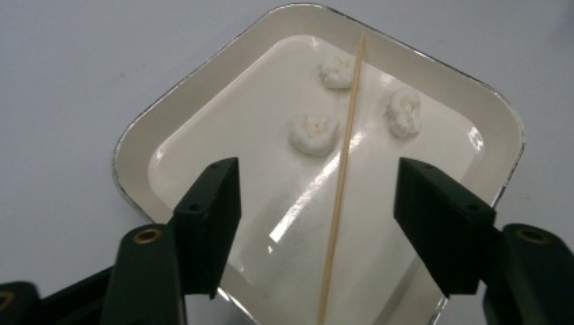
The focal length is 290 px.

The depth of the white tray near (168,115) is 15 cm.
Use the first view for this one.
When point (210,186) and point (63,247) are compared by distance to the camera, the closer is point (210,186).
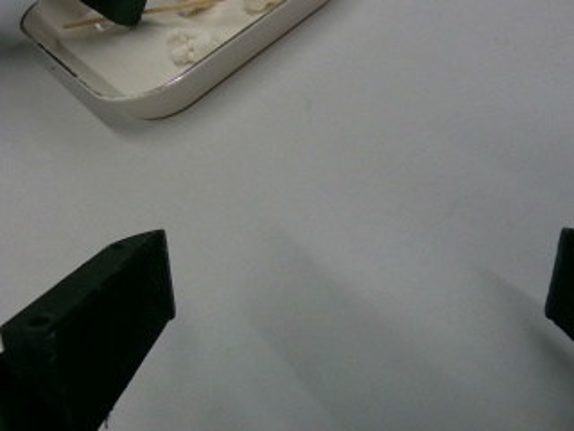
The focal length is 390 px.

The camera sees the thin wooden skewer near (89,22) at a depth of 25 cm.
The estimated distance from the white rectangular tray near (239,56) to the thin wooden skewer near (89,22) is 13 cm.
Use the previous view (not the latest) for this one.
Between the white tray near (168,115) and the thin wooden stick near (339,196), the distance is 10 cm.
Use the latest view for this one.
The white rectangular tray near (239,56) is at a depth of 18 cm.
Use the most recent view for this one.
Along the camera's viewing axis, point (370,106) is 16 cm out.
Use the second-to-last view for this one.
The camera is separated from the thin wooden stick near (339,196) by 14 cm.
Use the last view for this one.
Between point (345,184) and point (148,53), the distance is 15 cm.
